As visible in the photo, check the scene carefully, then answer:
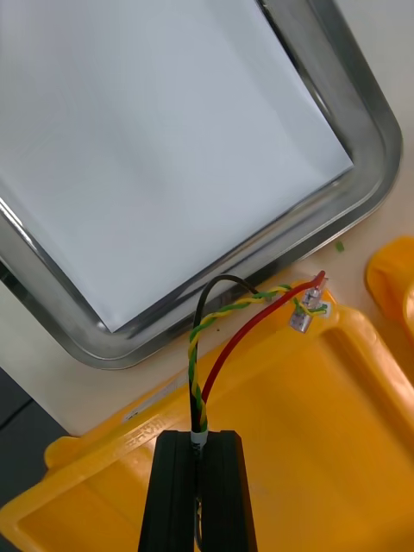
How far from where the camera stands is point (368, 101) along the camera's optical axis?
189 millimetres

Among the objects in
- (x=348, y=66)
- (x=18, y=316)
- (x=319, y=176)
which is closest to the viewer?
(x=348, y=66)

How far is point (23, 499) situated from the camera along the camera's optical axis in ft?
0.798

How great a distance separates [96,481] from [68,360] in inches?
5.15

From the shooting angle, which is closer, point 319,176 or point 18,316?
point 319,176

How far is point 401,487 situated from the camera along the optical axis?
12.34 inches

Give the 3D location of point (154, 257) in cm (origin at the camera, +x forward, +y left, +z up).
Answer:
(25.0, 3.3, 1.3)

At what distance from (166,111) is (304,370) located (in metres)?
0.220

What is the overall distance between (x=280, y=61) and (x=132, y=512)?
40.4cm

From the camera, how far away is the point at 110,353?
251mm

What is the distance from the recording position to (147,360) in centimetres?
28.3

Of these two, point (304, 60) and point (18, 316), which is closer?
point (304, 60)

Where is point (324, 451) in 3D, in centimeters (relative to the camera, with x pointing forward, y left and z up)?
(30.2, -11.2, -15.7)

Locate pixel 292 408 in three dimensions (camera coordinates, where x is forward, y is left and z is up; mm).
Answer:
(288, -79, -113)

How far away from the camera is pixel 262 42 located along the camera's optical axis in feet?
0.680

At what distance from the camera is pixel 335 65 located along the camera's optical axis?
18.8 centimetres

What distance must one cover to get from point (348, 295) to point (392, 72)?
151mm

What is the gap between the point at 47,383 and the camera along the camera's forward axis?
293 millimetres

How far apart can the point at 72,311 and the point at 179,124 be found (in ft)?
0.502

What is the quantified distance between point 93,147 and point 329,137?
15.7 cm

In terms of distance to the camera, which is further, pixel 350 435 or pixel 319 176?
pixel 350 435

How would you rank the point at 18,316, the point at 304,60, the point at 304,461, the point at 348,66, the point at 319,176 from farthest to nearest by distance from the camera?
the point at 304,461 > the point at 18,316 > the point at 319,176 > the point at 304,60 > the point at 348,66

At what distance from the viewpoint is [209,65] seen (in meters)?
0.212
